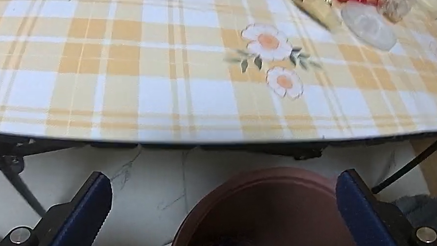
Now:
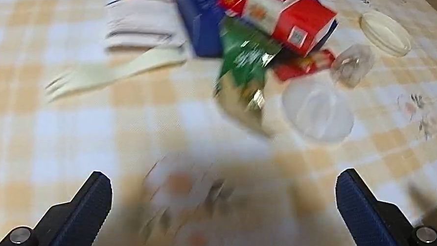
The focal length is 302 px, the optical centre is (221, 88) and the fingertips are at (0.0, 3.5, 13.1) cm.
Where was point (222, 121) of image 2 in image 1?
[297, 12]
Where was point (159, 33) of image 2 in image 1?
out of view
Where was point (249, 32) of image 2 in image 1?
out of view
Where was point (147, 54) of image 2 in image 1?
out of view
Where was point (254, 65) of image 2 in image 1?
out of view
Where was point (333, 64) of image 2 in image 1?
[379, 2]
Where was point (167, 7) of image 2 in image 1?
out of view
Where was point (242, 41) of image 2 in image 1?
out of view
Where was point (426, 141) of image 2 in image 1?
out of view
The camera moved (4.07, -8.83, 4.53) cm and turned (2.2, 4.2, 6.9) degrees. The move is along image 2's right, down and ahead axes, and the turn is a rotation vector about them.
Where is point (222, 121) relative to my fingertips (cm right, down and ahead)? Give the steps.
Same point in image 1: (297, 12)
Lens distortion: small
Without the rotation = (297, 12) rotated by (-2.2, -4.2, -6.9) degrees = (265, 18)
Disparity in y = 18 − 121 = -103 px
Pixels from centre = 18 − 88 = -70 px
Depth = (focal length × move down − pixels from centre × move ahead) / disparity = (302 × (-8.83) − (-70) × 4.53) / (-103) = (-2666.66 − (-317.1)) / (-103) = -2349.56 / (-103) = 22.8 cm
Right of the camera = (x − centre x) × depth / focal length = (222 − 221) × 22.8 / 302 = 0.1 cm
Down from the camera = (y − centre y) × depth / focal length = (121 − 88) × 22.8 / 302 = 2.5 cm
From the fingertips = (right, down, depth) − fingertips = (0.1, 2.5, 22.8) − (0.0, 3.5, 13.1) = (0.1, -1.0, 9.7) cm
Between the fingers? no
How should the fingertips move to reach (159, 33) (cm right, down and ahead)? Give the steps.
Same point in image 1: out of view, so can't triangulate
Depth ≈ 25.3 cm
Right of the camera ≈ -5.4 cm
Down from the camera ≈ -4.7 cm
From the fingertips = (right, down, depth) − fingertips = (-5.4, -4.7, 25.3) − (0.0, 3.5, 13.1) = (-5.4, -8.2, 12.2) cm
Between the fingers? no
